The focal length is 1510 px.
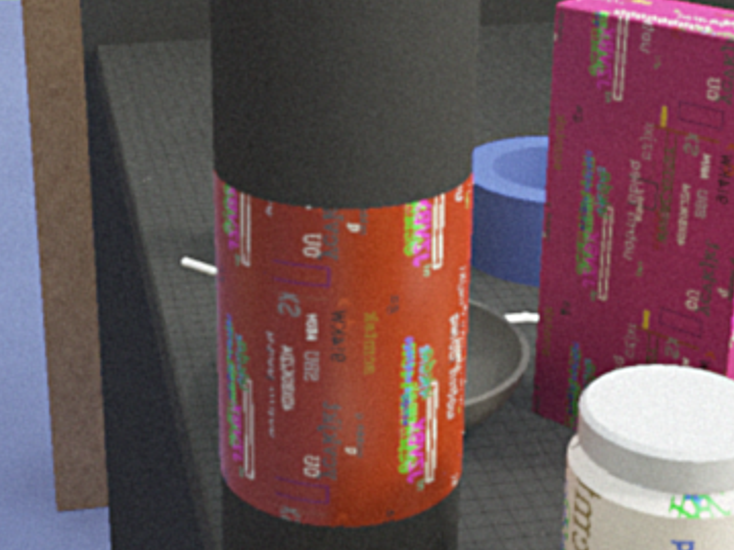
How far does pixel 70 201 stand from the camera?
6.132 feet

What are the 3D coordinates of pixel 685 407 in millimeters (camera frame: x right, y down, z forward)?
(99, 41, 478)

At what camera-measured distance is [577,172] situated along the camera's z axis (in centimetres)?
61.8

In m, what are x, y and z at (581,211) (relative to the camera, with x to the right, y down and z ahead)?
(0.088, -0.026, 0.623)

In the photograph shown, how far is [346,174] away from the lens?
465mm

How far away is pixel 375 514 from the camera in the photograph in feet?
1.691

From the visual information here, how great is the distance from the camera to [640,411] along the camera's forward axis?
0.475m

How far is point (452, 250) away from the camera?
19.53 inches

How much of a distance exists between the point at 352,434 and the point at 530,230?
31.2 cm

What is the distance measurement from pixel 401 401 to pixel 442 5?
133mm

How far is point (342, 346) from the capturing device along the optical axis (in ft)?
1.601

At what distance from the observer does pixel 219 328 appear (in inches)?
20.46

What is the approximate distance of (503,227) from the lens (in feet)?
2.618

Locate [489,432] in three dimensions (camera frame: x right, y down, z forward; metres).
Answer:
(0.053, 0.068, 0.658)
